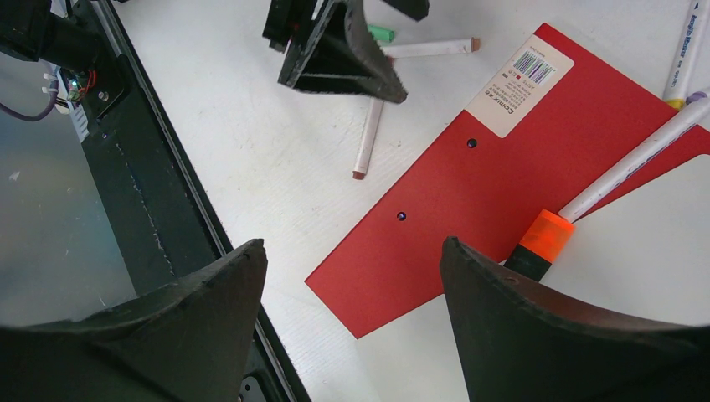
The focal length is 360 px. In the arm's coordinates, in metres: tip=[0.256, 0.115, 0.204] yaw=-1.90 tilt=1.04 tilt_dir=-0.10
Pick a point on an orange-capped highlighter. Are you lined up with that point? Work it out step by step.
Orange-capped highlighter: pixel (546, 238)
Where the gripper would land, going straight down: (427, 247)
Offset right in the image ≈ 0.091 m
Offset up in the image ≈ 0.007 m
Image right, in the arm's axes = (cos(yaw), sin(yaw)) = (cos(-1.90), sin(-1.90)) = (-0.323, -0.946)
Image up, in the arm's axes = (-sin(yaw), cos(yaw)) = (0.946, -0.323)
Move = offset right × image right + offset up × image up = 0.091 × (-0.323, -0.946) + 0.007 × (0.946, -0.323) = (-0.023, -0.088) m
New position = tip + move = (0.256, 0.115) + (-0.023, -0.088) = (0.233, 0.027) m
Length of the move = √((-0.023)² + (-0.088)²) = 0.091 m
Lined up (within 0.02 m)? 0.091 ≥ 0.02, so no
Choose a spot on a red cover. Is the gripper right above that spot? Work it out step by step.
Red cover: pixel (471, 193)
Where the gripper would land, going straight down: (427, 247)
Offset right in the image ≈ 0.038 m
Offset up in the image ≈ 0.045 m
Image right, in the arm's axes = (cos(yaw), sin(yaw)) = (cos(-1.90), sin(-1.90)) = (-0.323, -0.946)
Image up, in the arm's axes = (-sin(yaw), cos(yaw)) = (0.946, -0.323)
Move = offset right × image right + offset up × image up = 0.038 × (-0.323, -0.946) + 0.045 × (0.946, -0.323) = (0.030, -0.050) m
New position = tip + move = (0.256, 0.115) + (0.030, -0.050) = (0.286, 0.065) m
Length of the move = √(0.030² + (-0.050)²) = 0.058 m
Lined up (within 0.02 m)? 0.058 ≥ 0.02, so no
